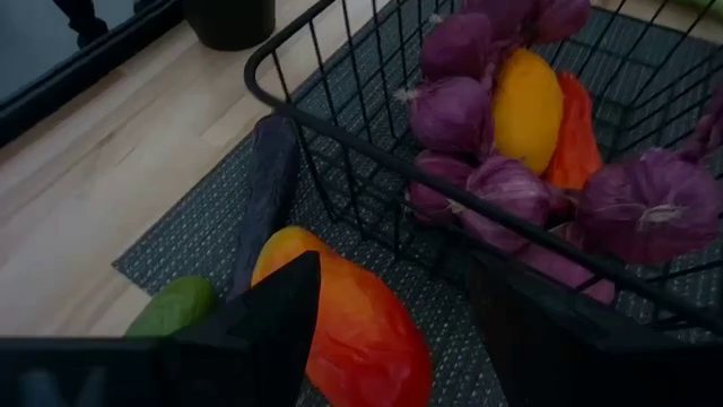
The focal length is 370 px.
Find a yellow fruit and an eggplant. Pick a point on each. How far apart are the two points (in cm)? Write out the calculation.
Yellow fruit: pixel (528, 94), depth ≈ 24.4 cm
Eggplant: pixel (272, 176), depth ≈ 23.7 cm
Gap in the image plane ≈ 17.8 cm
Depth gap = 24.4 − 23.7 = 0.7 cm
Straight-line distance = √(gap in the image plane² + depth gap²) = √(17.8² + 0.7²) = 17.8 cm
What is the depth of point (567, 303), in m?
0.072
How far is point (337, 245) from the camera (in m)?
0.246
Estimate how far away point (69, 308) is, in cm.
22.3
